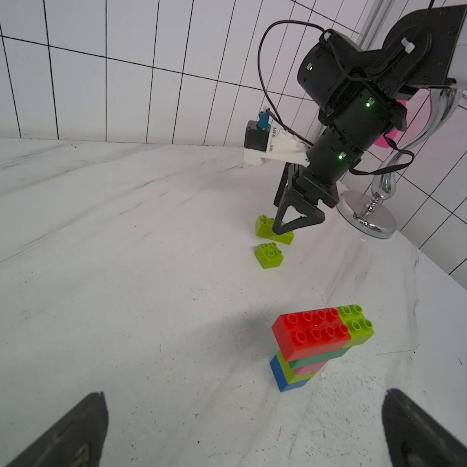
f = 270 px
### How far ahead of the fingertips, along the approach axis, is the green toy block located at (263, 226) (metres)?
0.351

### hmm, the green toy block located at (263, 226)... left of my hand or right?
right

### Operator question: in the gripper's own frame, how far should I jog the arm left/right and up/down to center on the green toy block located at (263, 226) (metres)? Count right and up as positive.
0.042, -0.089

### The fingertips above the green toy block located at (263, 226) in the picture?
no

